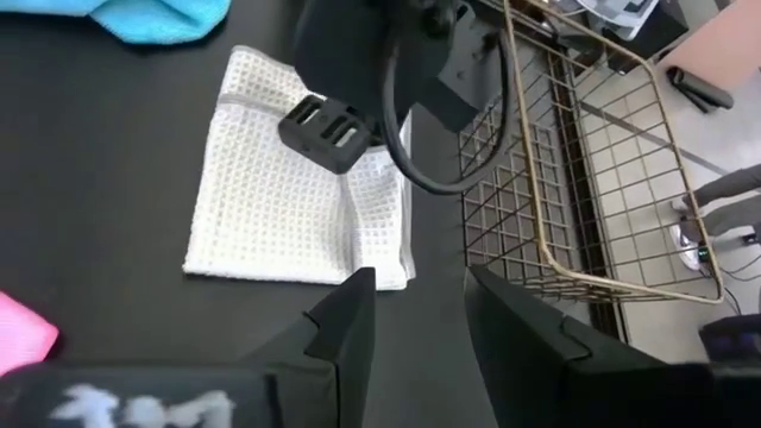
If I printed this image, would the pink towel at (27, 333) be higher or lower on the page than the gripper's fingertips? lower
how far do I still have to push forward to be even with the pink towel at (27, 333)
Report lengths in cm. 7.8 cm
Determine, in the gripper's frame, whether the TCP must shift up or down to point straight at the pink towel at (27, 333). down
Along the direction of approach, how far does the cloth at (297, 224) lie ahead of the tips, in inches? 7.6 in
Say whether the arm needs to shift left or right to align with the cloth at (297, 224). left
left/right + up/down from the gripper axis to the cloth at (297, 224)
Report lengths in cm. left 7.8 cm; down 5.9 cm
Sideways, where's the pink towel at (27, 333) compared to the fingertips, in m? left 0.205 m
